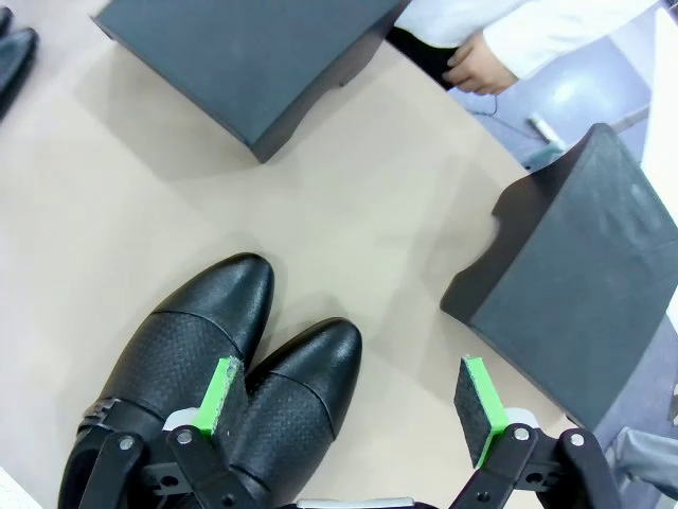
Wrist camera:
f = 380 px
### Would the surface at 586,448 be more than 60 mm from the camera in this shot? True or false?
True

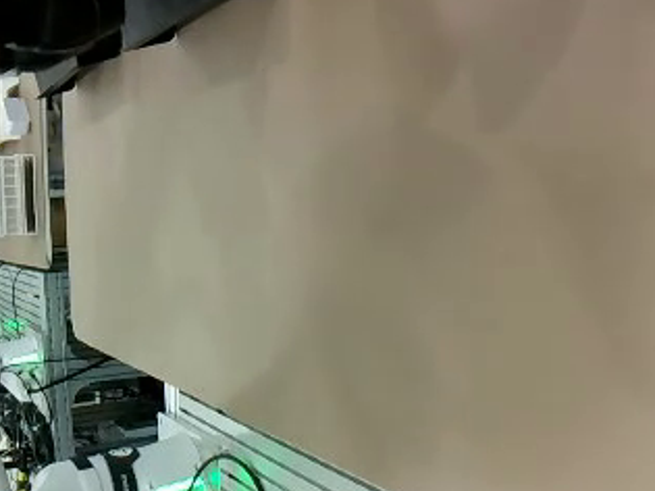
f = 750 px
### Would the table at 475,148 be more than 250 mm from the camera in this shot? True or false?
True

